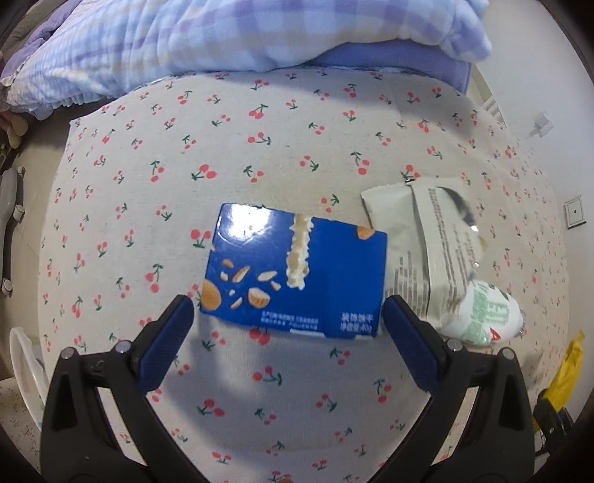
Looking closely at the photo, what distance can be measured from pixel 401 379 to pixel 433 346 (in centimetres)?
7.9

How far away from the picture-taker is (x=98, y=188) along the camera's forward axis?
0.470ft

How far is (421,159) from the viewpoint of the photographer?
15.9cm

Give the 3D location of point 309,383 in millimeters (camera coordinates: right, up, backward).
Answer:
(13, -89, -115)

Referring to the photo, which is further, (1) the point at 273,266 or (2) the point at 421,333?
(1) the point at 273,266

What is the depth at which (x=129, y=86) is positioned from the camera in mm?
221

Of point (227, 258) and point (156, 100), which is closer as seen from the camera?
point (227, 258)

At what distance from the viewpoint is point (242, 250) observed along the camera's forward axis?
0.362 feet

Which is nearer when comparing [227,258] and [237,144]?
[227,258]

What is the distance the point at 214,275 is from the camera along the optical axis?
4.22 inches

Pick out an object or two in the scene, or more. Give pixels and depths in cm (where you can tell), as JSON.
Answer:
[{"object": "cherry-print bed sheet", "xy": [259, 149], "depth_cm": 15.4}, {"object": "flattened blue snack box", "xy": [297, 274], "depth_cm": 10.8}, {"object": "small white bottle", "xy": [487, 315]}, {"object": "torn white wrapper", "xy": [419, 245], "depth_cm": 12.3}]

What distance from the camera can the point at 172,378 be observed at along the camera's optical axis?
0.111 metres

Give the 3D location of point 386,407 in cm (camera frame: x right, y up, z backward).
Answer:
(6.6, -11.6, -11.0)

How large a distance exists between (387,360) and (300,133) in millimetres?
169

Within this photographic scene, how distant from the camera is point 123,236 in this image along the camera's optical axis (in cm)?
13.4

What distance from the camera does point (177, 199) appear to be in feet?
0.466

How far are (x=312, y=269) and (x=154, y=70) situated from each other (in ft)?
0.936

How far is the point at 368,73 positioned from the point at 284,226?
0.186 meters
